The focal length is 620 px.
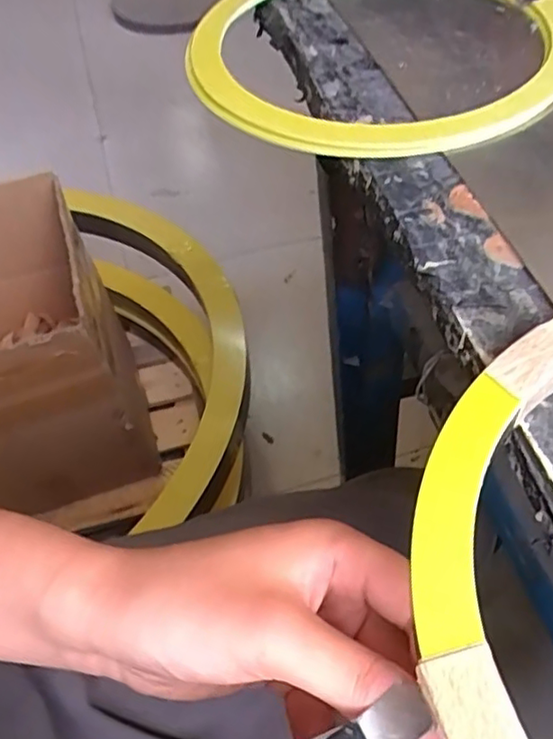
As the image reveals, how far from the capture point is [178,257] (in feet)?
3.336

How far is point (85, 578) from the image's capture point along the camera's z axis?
8.33 inches

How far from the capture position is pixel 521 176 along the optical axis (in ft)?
1.008

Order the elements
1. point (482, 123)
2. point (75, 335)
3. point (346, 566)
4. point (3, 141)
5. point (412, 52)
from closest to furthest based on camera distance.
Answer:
point (346, 566), point (482, 123), point (412, 52), point (75, 335), point (3, 141)

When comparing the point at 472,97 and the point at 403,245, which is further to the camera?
the point at 472,97

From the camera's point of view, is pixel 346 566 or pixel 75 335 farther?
pixel 75 335

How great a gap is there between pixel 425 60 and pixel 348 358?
11.44 inches

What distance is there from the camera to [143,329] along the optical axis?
3.600ft

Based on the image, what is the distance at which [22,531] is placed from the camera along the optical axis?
9.55 inches

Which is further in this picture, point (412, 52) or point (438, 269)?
point (412, 52)

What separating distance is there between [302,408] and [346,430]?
430 millimetres

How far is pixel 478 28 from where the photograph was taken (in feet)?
1.245

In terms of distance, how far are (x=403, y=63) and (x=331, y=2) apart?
88 millimetres

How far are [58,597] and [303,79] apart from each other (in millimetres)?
307

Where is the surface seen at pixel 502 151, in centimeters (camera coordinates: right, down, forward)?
(11.2, -10.7, 31.3)

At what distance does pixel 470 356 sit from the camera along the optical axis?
240 millimetres

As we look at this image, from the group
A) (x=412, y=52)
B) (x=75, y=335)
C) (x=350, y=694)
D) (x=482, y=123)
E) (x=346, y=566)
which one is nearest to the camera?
(x=350, y=694)

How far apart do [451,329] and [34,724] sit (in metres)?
0.283

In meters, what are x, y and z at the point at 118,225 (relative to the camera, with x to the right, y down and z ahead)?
(-0.259, -0.234, 1.081)

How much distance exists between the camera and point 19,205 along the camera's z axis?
0.879 metres

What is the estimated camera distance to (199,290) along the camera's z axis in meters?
1.003

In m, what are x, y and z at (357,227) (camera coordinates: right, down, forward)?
(0.061, -0.105, 0.475)

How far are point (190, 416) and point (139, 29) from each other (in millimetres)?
1534
